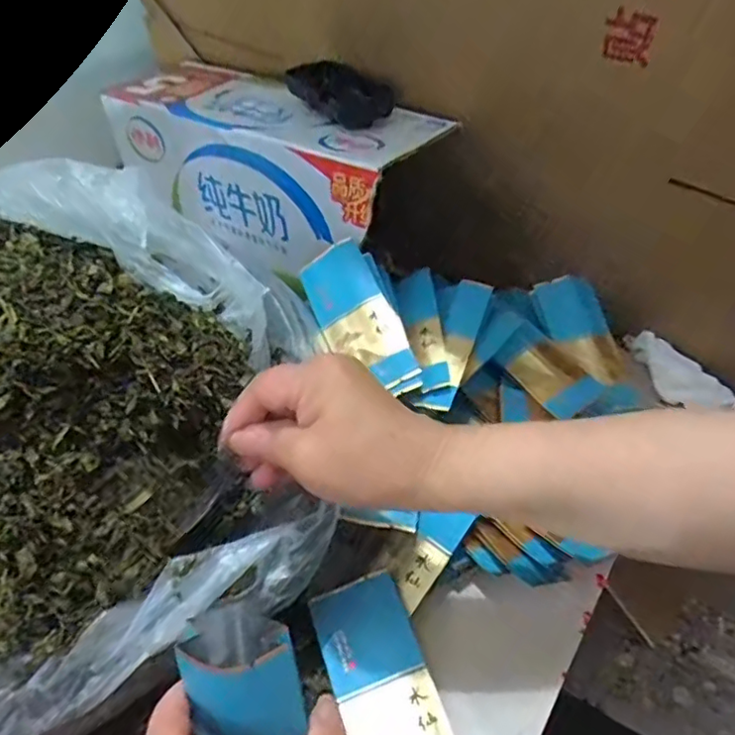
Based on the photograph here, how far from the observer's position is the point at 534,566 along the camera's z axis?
0.379 m

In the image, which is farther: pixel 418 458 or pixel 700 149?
pixel 700 149

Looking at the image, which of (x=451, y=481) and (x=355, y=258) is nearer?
(x=451, y=481)

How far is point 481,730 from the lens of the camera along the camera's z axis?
0.326 metres

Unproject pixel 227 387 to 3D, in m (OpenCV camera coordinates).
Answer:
(-0.085, 0.012, 0.356)

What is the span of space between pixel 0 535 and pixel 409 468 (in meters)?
0.191

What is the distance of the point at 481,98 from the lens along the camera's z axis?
56.6cm

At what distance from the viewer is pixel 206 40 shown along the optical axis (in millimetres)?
650

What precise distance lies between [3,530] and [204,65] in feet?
1.758

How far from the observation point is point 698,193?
0.408m

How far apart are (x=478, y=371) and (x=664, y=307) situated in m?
0.212

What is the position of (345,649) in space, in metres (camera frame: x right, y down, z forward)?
(-0.013, 0.167, 0.347)

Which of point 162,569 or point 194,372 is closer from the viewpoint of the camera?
point 162,569

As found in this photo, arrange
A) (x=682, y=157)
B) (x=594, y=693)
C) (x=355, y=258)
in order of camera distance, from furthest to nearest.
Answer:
1. (x=594, y=693)
2. (x=355, y=258)
3. (x=682, y=157)

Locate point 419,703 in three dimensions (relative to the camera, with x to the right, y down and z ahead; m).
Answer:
(0.029, 0.189, 0.328)

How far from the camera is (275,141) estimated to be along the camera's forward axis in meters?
0.464

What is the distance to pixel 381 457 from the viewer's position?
0.261 metres

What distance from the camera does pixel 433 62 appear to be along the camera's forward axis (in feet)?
1.923

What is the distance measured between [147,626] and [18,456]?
105 millimetres

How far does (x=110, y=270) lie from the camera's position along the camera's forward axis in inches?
15.36

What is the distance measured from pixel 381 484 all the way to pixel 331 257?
25.5 cm

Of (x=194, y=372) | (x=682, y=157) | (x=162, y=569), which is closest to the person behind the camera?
(x=162, y=569)

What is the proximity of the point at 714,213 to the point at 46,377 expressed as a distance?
44.0 centimetres
